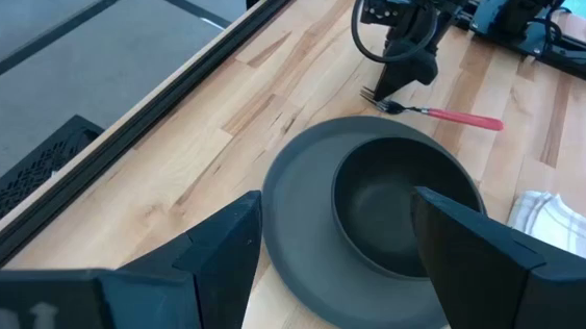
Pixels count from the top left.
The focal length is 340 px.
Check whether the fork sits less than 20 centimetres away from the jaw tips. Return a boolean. False
